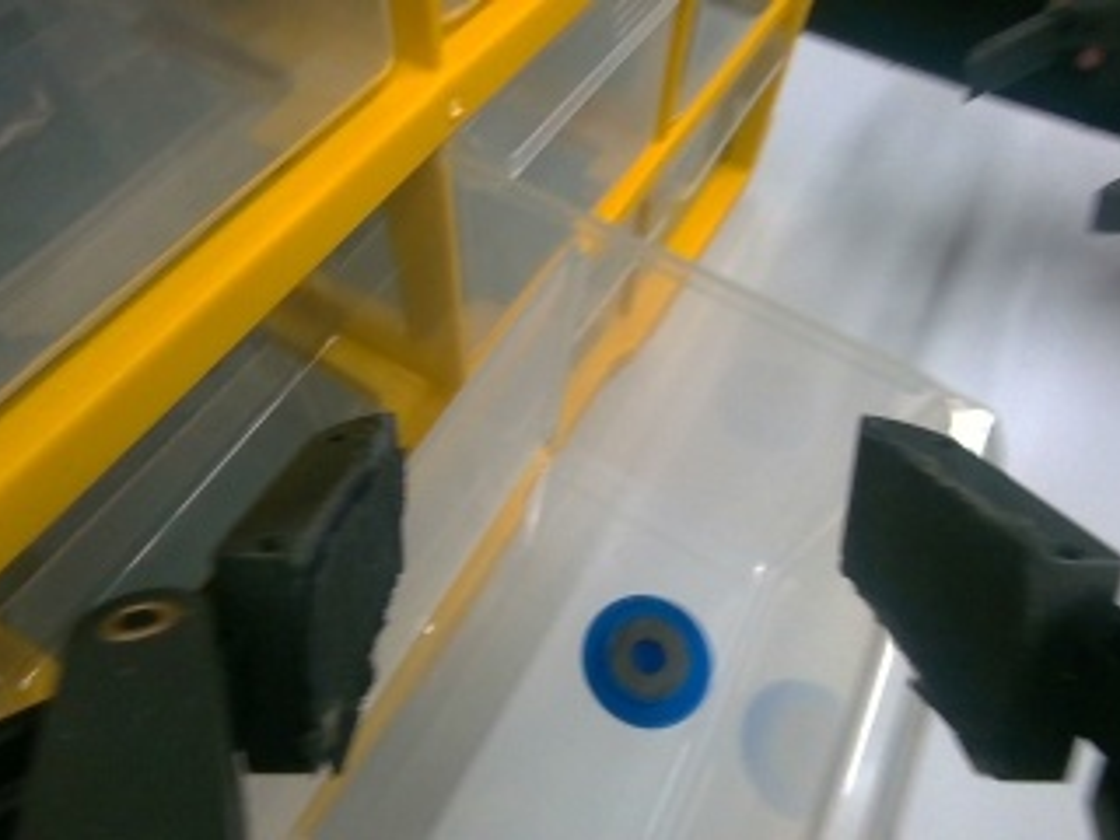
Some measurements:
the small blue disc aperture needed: 28 millimetres
